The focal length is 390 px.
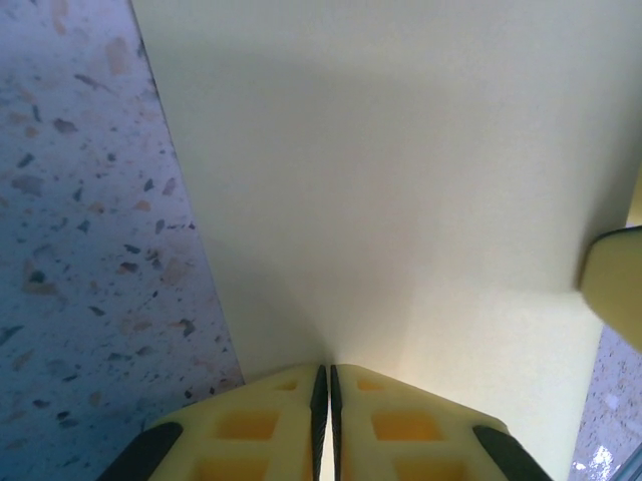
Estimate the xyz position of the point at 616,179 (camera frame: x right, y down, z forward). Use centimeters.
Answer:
(8.7, -1.8, 11.3)

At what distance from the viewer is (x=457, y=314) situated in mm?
113

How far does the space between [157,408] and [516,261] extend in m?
0.107

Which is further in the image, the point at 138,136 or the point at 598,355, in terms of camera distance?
the point at 598,355

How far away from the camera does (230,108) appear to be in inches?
2.71

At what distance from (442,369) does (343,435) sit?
0.063 meters

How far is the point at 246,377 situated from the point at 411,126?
67 mm

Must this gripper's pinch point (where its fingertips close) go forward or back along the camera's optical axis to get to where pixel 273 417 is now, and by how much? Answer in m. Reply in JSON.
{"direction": "back", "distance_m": 0.025}

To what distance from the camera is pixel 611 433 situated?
8.14 inches

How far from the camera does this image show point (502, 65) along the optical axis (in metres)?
0.099

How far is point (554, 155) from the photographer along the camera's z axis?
0.116 m

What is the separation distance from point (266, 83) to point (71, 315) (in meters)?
0.052

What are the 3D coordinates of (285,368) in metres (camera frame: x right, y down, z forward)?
(-0.008, 0.029, 0.088)

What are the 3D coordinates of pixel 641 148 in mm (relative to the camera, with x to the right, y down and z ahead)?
(96, -27, 116)

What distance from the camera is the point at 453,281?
109 millimetres

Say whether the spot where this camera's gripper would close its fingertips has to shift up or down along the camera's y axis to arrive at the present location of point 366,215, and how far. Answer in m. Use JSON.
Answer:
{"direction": "up", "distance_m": 0.040}

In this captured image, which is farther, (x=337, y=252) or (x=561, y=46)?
(x=561, y=46)

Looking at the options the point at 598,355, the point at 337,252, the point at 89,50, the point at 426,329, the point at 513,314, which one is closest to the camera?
the point at 89,50

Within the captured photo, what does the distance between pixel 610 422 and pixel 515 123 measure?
0.188 meters

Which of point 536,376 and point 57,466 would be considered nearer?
point 57,466

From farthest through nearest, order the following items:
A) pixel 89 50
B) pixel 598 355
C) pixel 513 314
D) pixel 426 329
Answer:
pixel 598 355 → pixel 513 314 → pixel 426 329 → pixel 89 50

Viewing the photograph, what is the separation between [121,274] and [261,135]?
35 millimetres

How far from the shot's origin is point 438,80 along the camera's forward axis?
0.090 m

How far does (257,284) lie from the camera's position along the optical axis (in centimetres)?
7.9

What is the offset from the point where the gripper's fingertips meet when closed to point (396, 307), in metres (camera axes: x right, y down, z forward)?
(0.018, -0.017, 0.007)

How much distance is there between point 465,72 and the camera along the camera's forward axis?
94 mm

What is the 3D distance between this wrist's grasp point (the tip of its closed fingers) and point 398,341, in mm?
23
